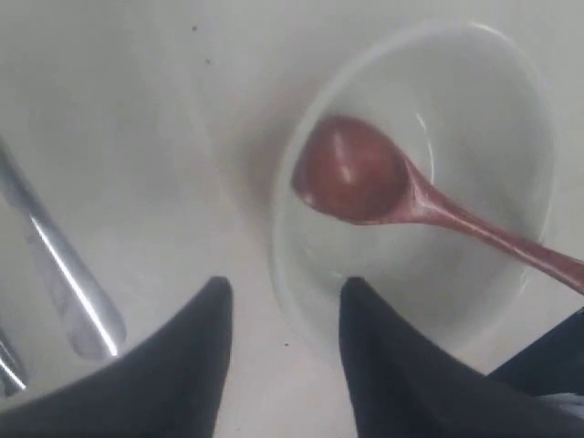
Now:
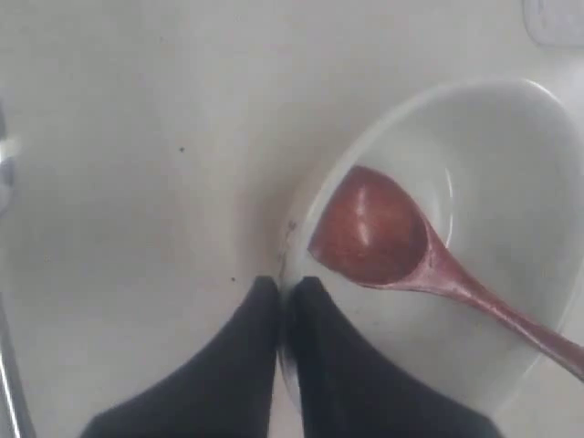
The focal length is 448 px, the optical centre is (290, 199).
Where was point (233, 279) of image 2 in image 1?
[184, 26]
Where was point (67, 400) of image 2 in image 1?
[41, 154]
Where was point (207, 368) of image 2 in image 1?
on the gripper
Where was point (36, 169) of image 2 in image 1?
out of view
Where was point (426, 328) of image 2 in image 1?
[404, 62]
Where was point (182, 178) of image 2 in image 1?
out of view
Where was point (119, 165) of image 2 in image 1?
out of view
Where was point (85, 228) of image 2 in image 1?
out of view
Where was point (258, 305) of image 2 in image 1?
on the gripper
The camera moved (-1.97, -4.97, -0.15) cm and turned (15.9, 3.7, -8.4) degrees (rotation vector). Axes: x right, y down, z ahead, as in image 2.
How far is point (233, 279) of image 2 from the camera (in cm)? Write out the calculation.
Match in image 1: (184, 26)
Lens distortion: small
Without the rotation = (184, 26) rotated by (-15.9, -3.7, 8.4) degrees = (178, 142)
Parallax in y = 142 - 279 = -137 px
Pixels from centre = 142 - 199 = -57 px
Depth = (focal length × move down - pixels from centre × move ahead) / parallax = (448 × (-4.97) - (-57) × (-0.15)) / (-137) = (-2226.56 - 8.55) / (-137) = -2235.11 / (-137) = 16.3 cm
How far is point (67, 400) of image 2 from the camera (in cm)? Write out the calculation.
Match in image 1: (41, 154)
Lens distortion: small
Without the rotation = (41, 154) rotated by (-15.9, -3.7, 8.4) degrees = (2, 240)
Parallax in y = 240 - 400 = -160 px
Pixels from centre = 240 - 199 = 41 px
Depth = (focal length × move down - pixels from centre × move ahead) / parallax = (448 × (-4.97) - 41 × (-0.15)) / (-160) = (-2226.56 - (-6.15)) / (-160) = -2220.41 / (-160) = 13.9 cm
